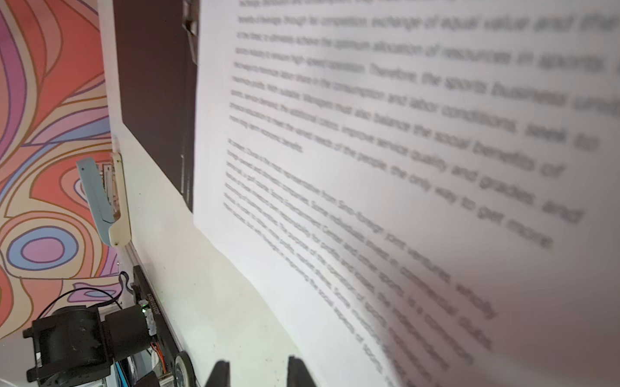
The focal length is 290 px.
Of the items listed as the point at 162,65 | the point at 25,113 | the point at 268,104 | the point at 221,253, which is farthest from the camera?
the point at 25,113

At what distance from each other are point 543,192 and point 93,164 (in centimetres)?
53.2

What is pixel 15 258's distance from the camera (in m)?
0.48

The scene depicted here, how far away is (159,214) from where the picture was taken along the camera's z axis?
1.041ft

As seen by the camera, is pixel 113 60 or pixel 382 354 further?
pixel 113 60

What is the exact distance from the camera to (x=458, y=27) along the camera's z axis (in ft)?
0.27

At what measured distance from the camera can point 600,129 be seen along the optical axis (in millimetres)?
68

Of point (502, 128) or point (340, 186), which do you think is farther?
point (340, 186)

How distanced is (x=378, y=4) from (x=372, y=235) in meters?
0.07

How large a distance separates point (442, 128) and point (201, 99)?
0.499 ft

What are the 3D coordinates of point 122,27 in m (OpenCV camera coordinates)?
(-0.225, -0.188, 0.324)

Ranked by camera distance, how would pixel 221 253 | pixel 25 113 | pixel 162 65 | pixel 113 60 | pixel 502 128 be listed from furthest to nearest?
1. pixel 25 113
2. pixel 113 60
3. pixel 162 65
4. pixel 221 253
5. pixel 502 128

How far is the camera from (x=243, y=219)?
0.17 metres

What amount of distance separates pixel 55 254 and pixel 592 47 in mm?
774

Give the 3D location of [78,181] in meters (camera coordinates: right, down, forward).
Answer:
(-0.474, -0.024, 0.522)

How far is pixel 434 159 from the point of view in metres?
0.09

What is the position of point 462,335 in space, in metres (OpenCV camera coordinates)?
(0.044, 0.039, 0.093)

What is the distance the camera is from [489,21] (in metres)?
0.08

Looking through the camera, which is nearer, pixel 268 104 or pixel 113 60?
pixel 268 104

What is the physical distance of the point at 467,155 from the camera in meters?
0.08

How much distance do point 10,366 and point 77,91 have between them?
0.43 metres

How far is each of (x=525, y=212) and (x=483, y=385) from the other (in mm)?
49

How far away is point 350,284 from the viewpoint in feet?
0.40
